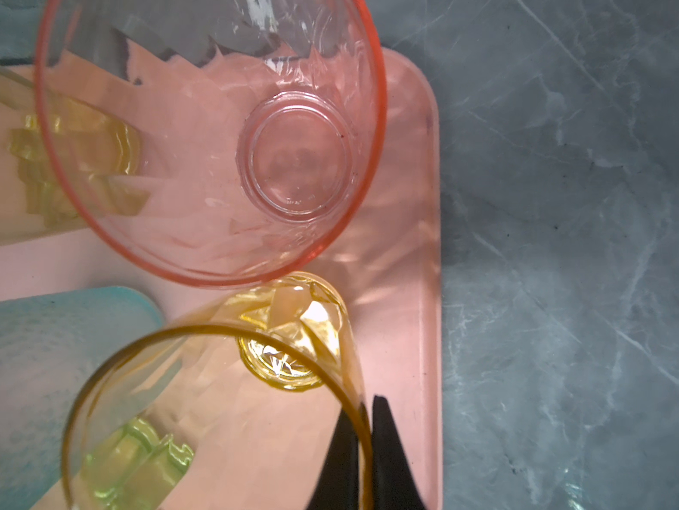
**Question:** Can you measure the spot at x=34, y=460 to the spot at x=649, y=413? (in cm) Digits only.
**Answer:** 29.5

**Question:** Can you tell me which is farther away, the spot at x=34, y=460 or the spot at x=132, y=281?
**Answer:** spot at x=132, y=281

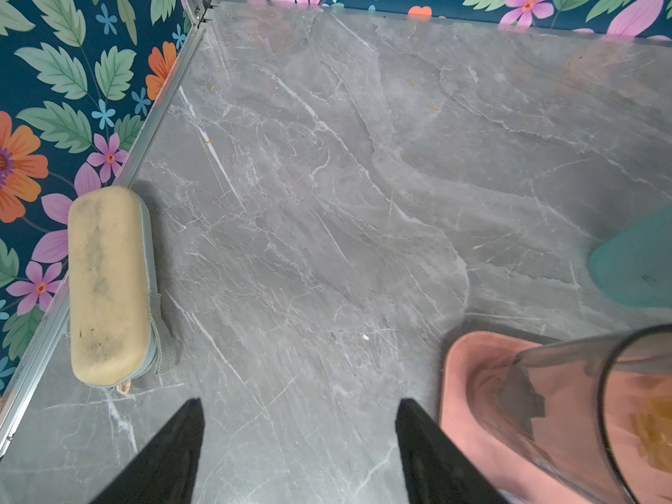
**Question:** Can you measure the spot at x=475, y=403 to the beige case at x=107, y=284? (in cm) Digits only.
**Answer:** 32.4

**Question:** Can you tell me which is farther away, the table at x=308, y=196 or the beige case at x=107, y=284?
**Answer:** table

